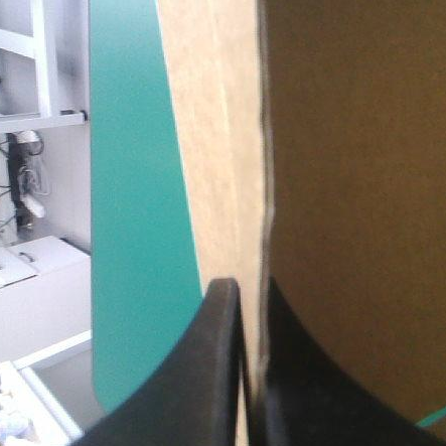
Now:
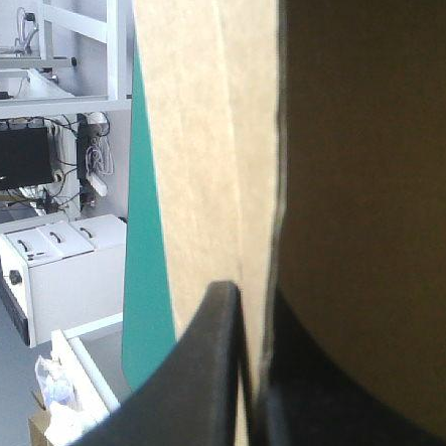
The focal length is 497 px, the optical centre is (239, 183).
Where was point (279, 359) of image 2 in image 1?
on the gripper
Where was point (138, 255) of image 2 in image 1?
[108, 270]
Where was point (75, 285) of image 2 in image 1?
[19, 312]
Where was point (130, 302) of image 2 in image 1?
[102, 318]
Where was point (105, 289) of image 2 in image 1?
[52, 313]
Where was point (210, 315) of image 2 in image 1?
on the gripper
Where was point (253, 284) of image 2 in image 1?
moved
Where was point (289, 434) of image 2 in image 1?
on the gripper
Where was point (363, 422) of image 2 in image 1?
on the gripper
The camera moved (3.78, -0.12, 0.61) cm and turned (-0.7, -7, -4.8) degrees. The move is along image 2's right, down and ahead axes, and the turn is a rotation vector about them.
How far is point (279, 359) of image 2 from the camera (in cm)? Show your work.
In image 1: it moves with the camera, so can't triangulate
Depth ≈ 8.1 cm
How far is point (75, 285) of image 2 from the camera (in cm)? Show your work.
In image 1: (19, 312)
Lens distortion: small
Without the rotation = (19, 312) rotated by (0.7, 7, 4.8) degrees = (80, 284)
Disparity in x = 80 - 75 = 5 px, too small to triangulate
Depth ≈ 316.1 cm
